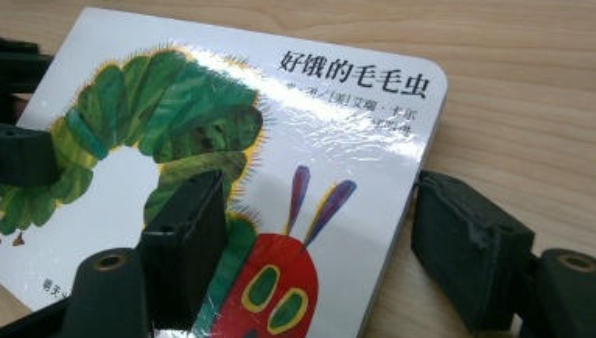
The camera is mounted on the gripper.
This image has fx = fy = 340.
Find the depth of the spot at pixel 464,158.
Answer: 4.5 inches.
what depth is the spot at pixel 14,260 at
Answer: 5.4 inches.
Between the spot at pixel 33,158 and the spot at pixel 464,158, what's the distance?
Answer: 6.2 inches.
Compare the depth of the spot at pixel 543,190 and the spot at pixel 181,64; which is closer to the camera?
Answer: The spot at pixel 543,190.
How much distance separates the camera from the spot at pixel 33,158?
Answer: 5.0 inches.
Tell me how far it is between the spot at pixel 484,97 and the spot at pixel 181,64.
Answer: 4.3 inches.
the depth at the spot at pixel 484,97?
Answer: 4.8 inches.
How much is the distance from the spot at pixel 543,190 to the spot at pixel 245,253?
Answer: 3.5 inches.
